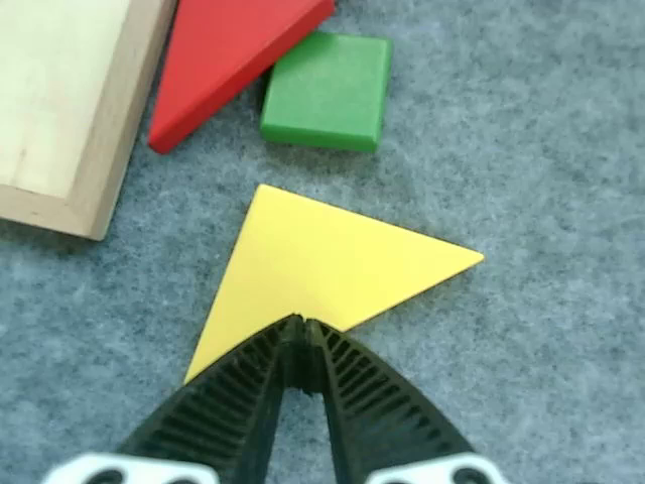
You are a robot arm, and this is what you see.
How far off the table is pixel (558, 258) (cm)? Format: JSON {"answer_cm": 0}
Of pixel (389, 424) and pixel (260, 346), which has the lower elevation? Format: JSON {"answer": "pixel (260, 346)"}
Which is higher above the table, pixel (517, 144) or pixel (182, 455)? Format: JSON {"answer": "pixel (182, 455)"}
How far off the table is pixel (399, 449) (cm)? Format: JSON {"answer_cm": 5}
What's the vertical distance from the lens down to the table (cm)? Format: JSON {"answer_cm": 13}
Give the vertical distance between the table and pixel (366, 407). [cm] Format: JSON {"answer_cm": 4}
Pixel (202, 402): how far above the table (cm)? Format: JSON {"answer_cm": 4}
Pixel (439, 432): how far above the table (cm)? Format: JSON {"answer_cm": 5}
